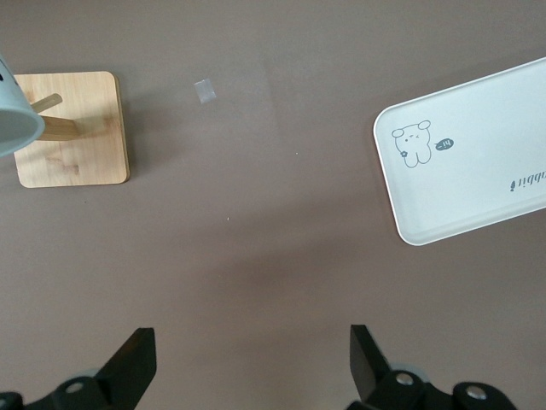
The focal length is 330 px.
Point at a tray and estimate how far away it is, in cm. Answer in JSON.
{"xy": [461, 149], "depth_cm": 49.7}
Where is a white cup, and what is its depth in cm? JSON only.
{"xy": [21, 125], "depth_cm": 26.8}
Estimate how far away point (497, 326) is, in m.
0.551
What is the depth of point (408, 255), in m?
0.527
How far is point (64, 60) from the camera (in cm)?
46.6
